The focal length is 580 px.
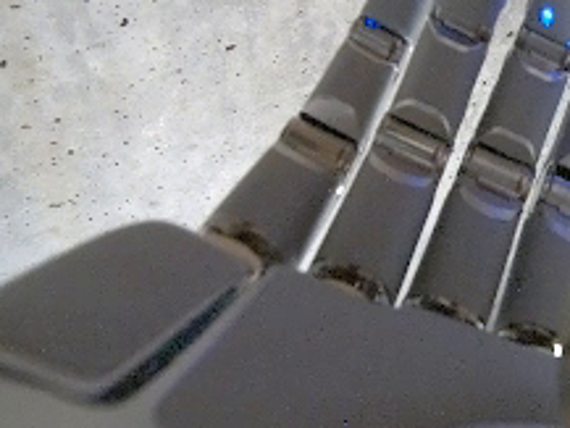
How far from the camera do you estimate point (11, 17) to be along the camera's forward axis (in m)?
0.478

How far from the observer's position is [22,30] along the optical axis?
48.5 cm

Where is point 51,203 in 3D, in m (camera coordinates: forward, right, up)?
(0.609, -0.189, 0.011)

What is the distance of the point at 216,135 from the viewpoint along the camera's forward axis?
61.1cm

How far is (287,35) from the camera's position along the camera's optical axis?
552mm

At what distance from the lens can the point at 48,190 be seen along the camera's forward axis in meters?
0.597

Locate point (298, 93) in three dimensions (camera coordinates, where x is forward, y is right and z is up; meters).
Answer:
(0.607, 0.016, 0.112)

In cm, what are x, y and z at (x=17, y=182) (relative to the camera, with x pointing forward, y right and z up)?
(58.0, -20.4, 2.7)

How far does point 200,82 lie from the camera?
563mm

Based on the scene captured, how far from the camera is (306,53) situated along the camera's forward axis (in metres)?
0.573

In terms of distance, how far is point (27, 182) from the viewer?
58.5 cm

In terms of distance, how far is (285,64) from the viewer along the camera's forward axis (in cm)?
57.6
